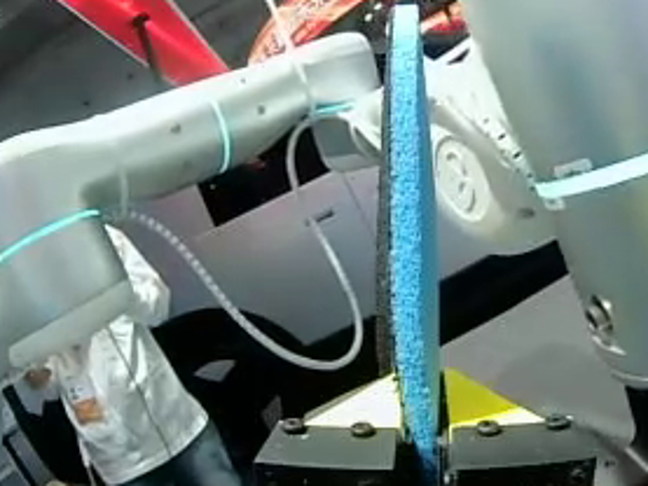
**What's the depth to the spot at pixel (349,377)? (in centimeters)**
277.0

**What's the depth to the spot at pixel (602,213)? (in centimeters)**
12.2

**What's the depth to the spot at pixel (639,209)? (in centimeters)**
11.2

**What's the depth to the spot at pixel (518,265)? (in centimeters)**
263.4

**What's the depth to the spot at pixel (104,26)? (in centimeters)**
611.8

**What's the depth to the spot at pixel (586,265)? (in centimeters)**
13.7

